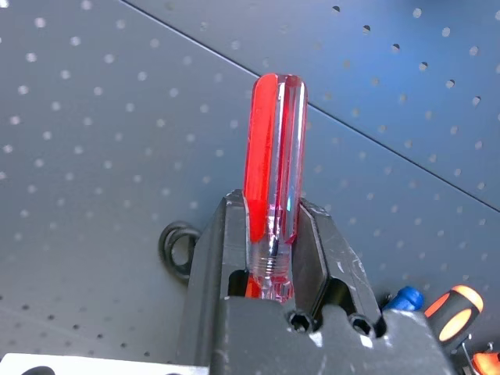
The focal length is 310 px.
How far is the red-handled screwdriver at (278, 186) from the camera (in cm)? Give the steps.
Real size ≈ 2.2 cm
Endpoints: (243, 184), (301, 188)
Apparent size = √((301 − 243)² + (188 − 184)²) = 58 px
Depth = focal length × real size ÷ apparent size = 310 × 2.2 ÷ 58 = 11.8 cm
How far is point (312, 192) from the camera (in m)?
0.243
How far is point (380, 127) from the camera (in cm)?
22.6
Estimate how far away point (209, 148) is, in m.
0.233
